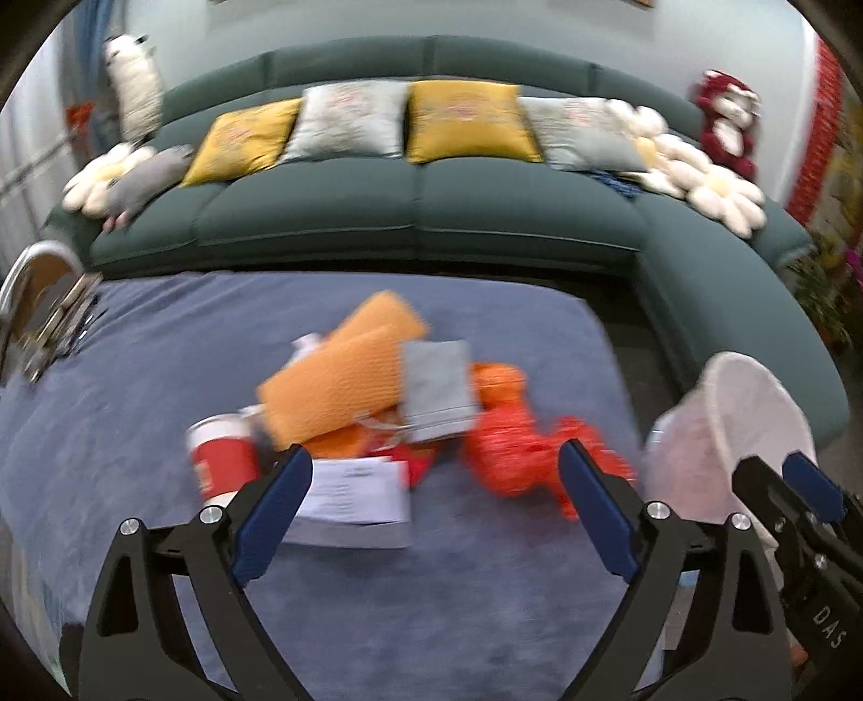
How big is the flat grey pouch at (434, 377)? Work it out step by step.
Physical size ≈ 9.6 cm
Endpoints: (428, 340), (444, 438)
Apparent size = sqrt((444 - 428)^2 + (438 - 340)^2) = 99 px
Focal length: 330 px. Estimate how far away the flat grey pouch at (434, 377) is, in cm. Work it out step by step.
Depth = focal length * physical size / apparent size = 330 * 9.6 / 99 = 32.0 cm
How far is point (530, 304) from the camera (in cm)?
44.6
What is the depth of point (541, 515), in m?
0.26
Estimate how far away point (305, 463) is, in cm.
10.9
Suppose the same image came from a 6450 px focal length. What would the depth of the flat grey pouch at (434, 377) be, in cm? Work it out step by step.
Depth = focal length * physical size / apparent size = 6450 * 9.6 / 99 = 625.5 cm
